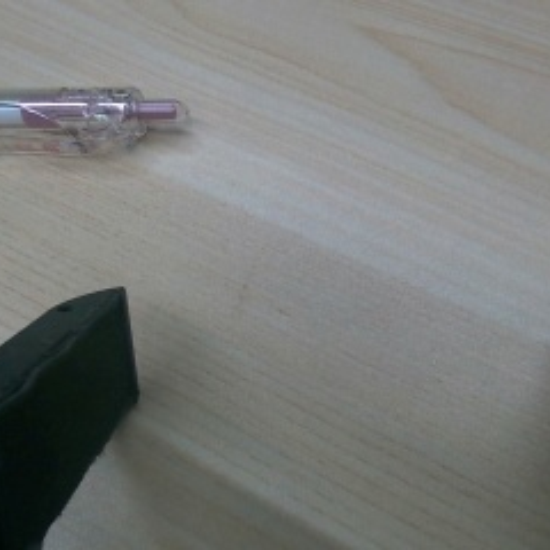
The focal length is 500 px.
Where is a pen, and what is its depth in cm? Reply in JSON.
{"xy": [56, 120], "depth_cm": 11.7}
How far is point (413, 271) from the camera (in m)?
0.109
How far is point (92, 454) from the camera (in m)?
0.071
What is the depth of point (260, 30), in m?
0.144
